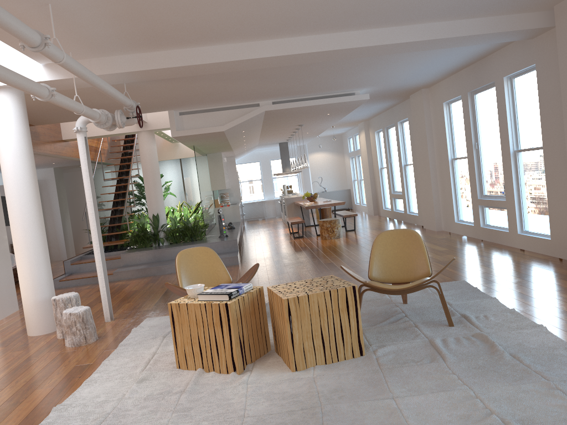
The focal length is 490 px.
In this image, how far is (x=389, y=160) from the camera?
1243 cm

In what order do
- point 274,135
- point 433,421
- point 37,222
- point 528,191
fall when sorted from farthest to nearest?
point 274,135
point 528,191
point 37,222
point 433,421

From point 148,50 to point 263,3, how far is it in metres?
1.51

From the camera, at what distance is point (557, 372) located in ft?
9.45

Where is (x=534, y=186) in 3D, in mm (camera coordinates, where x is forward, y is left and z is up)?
(6336, -3233, 339)

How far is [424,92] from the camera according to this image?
30.3 ft

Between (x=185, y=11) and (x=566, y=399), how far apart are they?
12.4ft

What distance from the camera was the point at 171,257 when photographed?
8.83 metres

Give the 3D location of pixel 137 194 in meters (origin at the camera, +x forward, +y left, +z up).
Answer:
(13.63, 4.06, 0.50)

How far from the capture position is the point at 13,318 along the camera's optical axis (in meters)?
6.24

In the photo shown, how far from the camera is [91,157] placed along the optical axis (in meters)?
10.8

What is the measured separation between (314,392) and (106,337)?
2.67 m

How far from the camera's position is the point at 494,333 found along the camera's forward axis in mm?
3612

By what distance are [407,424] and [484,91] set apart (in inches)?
239

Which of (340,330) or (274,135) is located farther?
(274,135)

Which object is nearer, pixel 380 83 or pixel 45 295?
pixel 45 295

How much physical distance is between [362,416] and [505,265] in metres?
3.87

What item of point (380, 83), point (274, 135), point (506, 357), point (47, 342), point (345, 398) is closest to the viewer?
point (345, 398)

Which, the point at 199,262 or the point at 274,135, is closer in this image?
the point at 199,262

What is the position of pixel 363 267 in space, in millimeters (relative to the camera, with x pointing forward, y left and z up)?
(6787, -1106, -754)

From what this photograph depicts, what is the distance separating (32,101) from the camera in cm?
626

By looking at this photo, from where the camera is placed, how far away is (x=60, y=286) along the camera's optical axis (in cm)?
814

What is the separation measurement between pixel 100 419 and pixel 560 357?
2.86m
